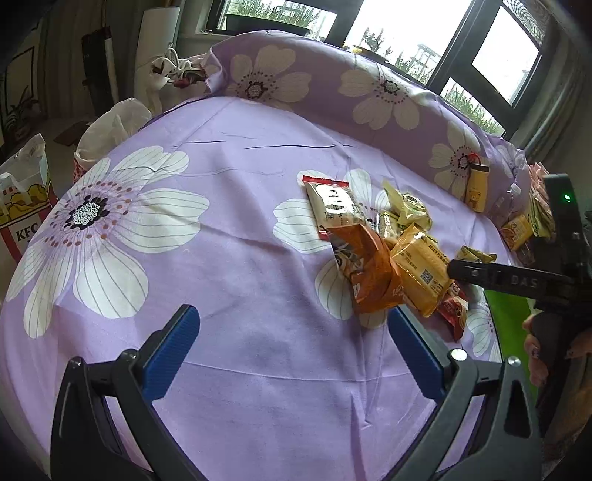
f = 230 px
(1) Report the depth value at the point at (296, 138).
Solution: approximately 36.4 cm
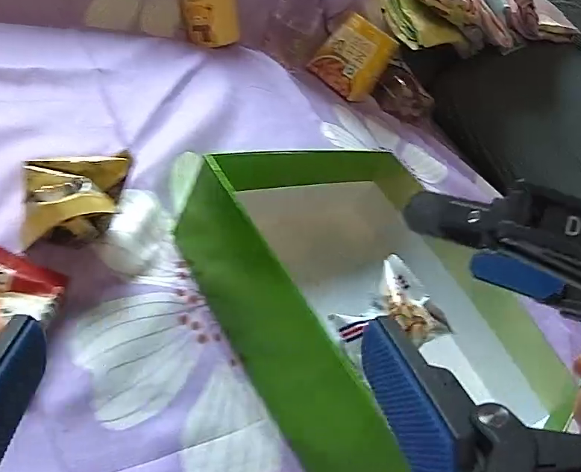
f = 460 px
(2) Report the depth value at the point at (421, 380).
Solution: approximately 9.6 cm
